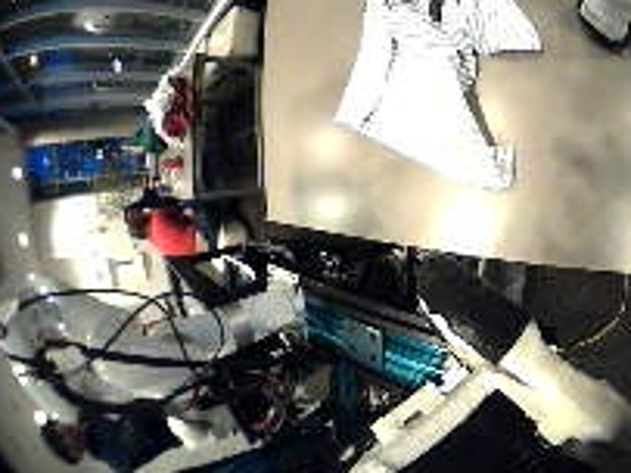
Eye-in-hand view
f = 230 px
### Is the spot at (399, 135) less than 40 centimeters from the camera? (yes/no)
Yes.

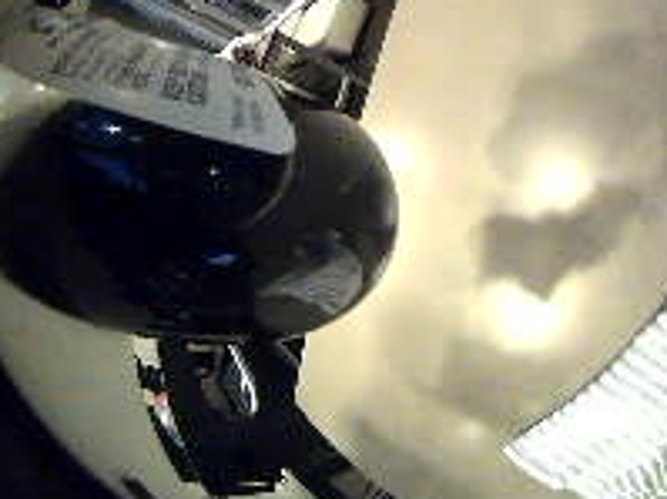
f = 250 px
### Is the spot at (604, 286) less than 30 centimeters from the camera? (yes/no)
Yes.

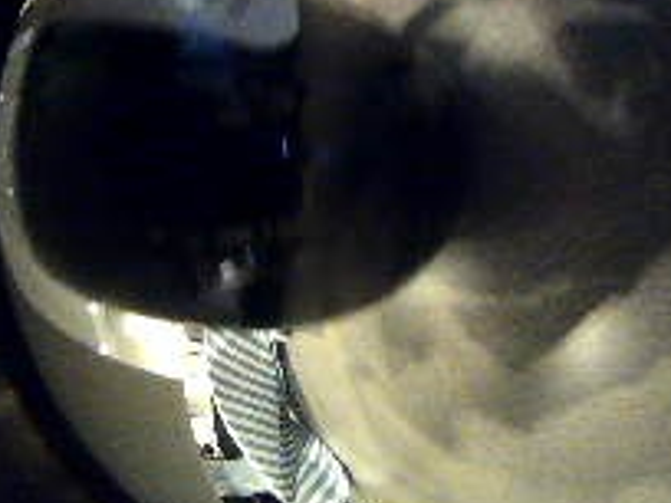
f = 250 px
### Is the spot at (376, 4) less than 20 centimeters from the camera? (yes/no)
Yes.

